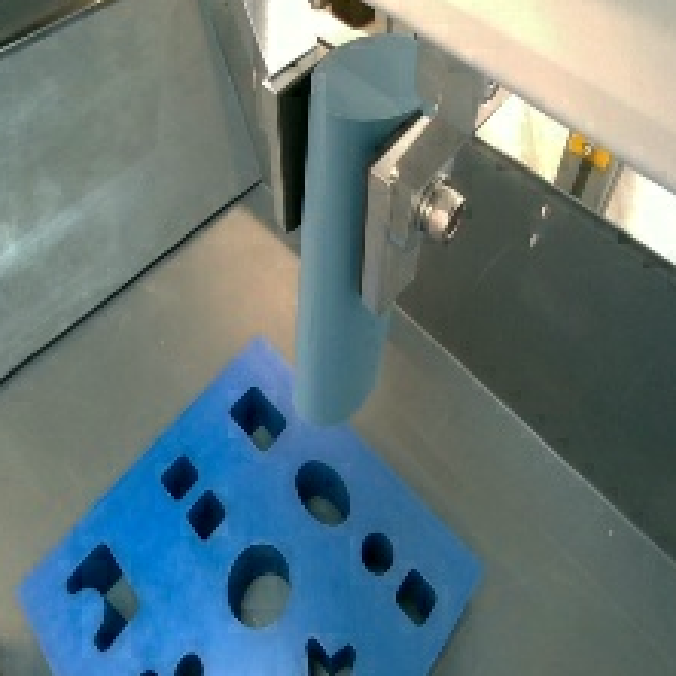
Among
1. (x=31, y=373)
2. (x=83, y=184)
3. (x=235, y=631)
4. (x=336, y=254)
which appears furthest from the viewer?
(x=83, y=184)

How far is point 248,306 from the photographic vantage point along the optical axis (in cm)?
49.7

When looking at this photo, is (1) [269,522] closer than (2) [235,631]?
No

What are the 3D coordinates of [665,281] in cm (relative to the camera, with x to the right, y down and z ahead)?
(21.8, -2.8, 32.5)

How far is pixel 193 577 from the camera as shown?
31.7 cm

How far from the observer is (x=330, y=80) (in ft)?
0.40

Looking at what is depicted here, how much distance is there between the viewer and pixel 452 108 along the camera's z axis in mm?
104

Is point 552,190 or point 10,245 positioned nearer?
point 552,190

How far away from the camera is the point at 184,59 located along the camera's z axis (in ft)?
1.77

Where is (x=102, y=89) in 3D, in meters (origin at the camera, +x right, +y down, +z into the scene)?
(-0.251, -0.198, 0.492)

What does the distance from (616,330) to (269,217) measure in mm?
368

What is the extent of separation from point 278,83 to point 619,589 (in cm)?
38.8

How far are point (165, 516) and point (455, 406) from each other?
260 millimetres

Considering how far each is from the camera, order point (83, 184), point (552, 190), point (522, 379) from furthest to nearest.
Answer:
1. point (83, 184)
2. point (522, 379)
3. point (552, 190)

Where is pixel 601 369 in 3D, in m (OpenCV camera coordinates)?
(0.202, 0.019, 0.372)

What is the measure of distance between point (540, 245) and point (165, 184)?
0.39 m

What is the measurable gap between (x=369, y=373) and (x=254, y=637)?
0.19 meters

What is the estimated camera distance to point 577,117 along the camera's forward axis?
68 millimetres

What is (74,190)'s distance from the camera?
0.48m

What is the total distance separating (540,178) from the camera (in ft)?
1.20

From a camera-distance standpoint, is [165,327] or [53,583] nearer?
[53,583]

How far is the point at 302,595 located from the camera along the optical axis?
31.3 centimetres

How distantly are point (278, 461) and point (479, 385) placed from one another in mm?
207
